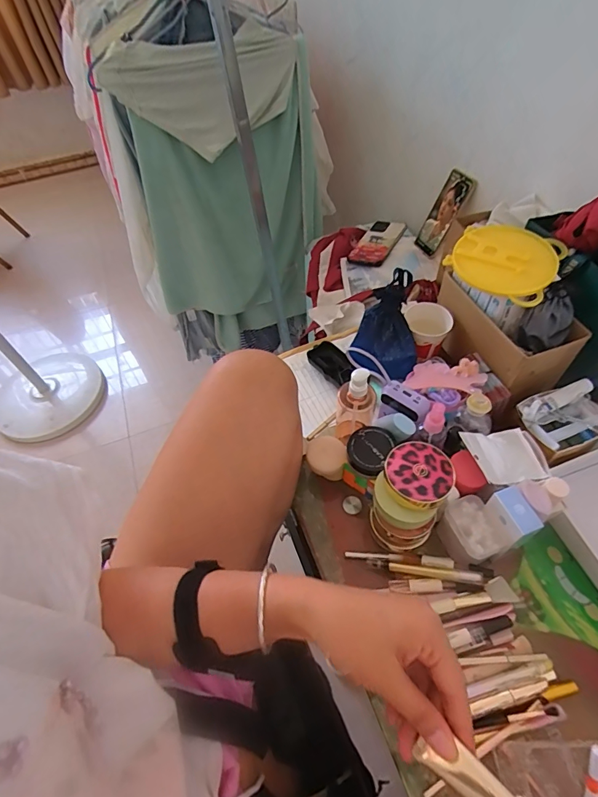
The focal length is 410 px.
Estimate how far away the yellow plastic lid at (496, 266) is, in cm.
58.2
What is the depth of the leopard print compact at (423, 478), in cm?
47.0
